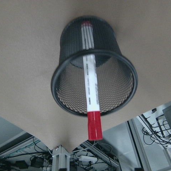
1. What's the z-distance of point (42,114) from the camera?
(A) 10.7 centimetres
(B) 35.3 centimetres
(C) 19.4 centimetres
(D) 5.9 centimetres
B
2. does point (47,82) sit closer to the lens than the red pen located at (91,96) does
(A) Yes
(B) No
B
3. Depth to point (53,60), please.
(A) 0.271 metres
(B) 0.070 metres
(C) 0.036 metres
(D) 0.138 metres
A
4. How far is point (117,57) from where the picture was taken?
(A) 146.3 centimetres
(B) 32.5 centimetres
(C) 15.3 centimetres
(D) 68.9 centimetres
C
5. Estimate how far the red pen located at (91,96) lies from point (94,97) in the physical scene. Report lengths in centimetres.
0.4 centimetres
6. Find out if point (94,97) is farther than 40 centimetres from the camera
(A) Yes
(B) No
B
